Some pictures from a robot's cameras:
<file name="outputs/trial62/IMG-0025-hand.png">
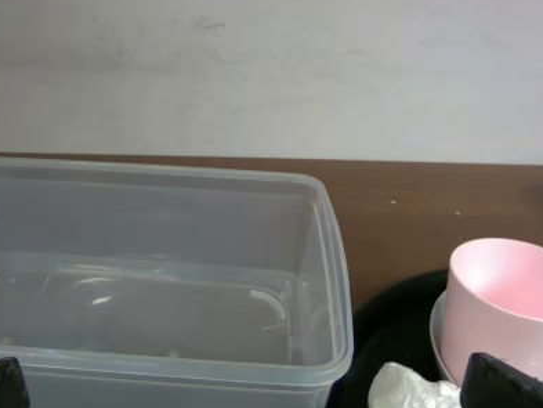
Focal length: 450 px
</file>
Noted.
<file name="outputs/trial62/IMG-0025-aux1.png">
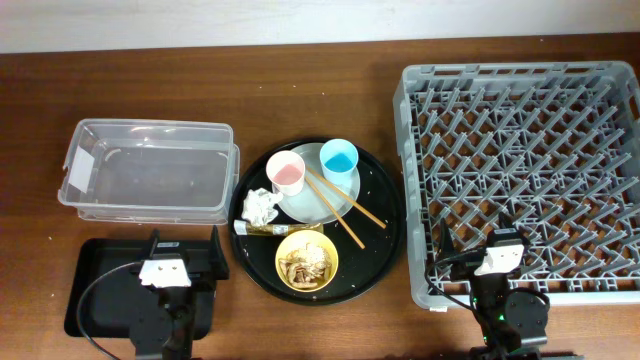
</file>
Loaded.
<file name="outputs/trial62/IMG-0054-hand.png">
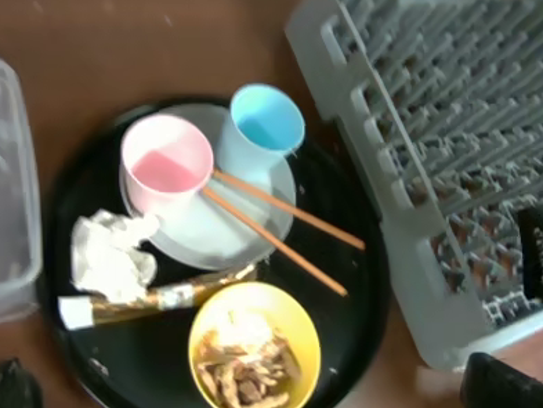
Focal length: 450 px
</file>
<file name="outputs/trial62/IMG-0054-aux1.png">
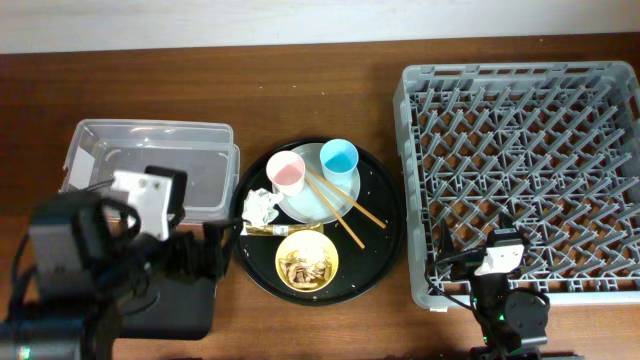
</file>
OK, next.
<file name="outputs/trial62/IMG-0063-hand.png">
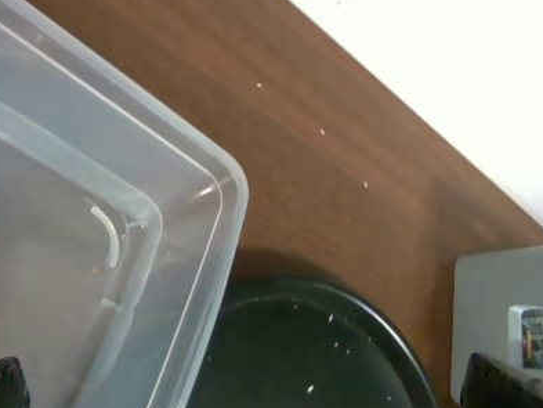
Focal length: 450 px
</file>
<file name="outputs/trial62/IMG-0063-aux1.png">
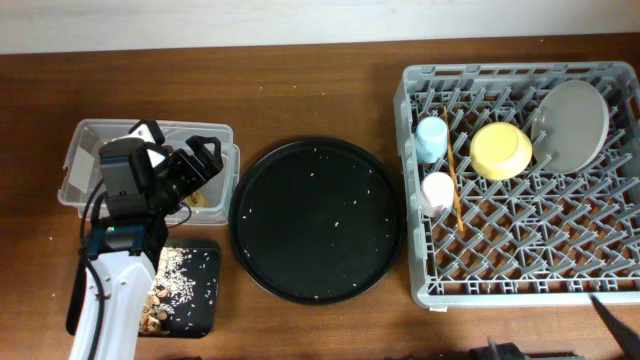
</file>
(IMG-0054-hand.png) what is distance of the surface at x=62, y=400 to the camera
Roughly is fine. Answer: 35 cm
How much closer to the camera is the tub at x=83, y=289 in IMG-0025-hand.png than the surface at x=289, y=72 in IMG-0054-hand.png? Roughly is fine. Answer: 25 cm
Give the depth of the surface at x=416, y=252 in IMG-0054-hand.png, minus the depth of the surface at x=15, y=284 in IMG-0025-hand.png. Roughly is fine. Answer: 13 cm
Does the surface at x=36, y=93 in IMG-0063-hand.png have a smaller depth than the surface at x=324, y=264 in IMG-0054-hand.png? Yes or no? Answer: Yes
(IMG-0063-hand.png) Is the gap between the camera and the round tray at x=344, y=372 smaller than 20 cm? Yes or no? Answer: No
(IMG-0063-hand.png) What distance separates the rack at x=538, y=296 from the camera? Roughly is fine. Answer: 45 cm
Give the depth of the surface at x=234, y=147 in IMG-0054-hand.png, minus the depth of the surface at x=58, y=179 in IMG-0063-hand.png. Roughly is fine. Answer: 17 cm
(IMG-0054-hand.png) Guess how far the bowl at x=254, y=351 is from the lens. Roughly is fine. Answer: 41 cm
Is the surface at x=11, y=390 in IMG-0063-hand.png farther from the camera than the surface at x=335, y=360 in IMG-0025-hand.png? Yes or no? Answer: No
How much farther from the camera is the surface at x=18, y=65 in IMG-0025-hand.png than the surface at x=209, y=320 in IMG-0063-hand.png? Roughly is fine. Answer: 36 cm
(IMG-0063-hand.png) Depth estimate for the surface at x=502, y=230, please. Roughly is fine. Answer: 64 cm
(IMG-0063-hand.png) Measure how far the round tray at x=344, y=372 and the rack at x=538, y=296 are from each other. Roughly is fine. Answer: 22 cm
